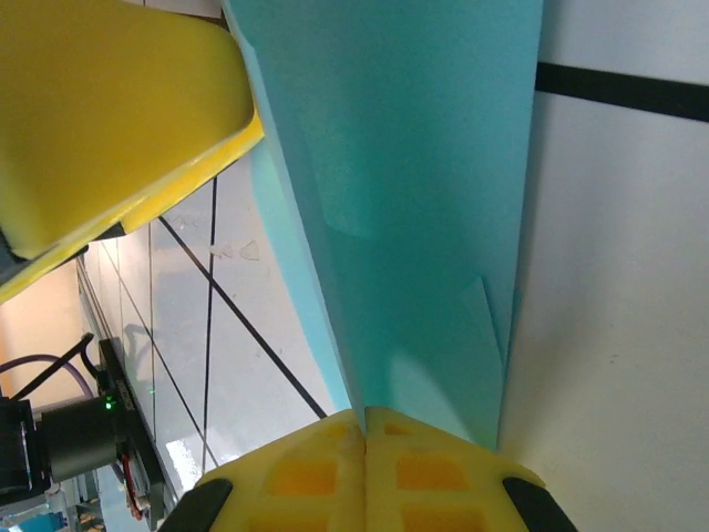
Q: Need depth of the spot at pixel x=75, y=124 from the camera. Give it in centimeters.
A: about 5.4 cm
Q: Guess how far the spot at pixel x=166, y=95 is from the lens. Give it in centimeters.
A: about 6.1 cm
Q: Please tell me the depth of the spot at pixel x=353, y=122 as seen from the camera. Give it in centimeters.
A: about 7.3 cm
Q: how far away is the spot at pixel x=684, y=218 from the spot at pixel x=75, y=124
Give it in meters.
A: about 0.078 m
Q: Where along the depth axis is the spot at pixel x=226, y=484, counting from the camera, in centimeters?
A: about 6.3 cm
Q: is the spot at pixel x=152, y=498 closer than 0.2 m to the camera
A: nope
